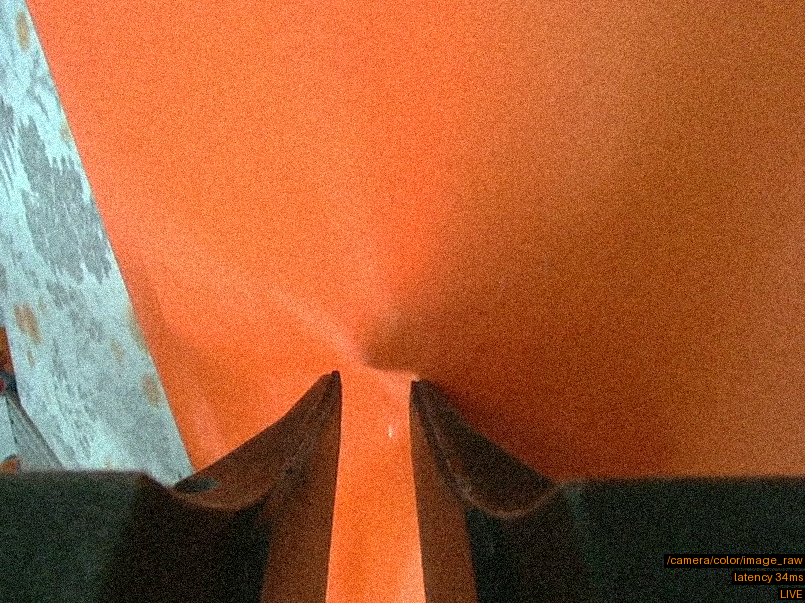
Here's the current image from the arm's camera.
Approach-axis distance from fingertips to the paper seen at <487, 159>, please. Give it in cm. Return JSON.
{"answer_cm": 2.3}
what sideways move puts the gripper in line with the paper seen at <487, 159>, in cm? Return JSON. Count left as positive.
{"left_cm": -2.5}
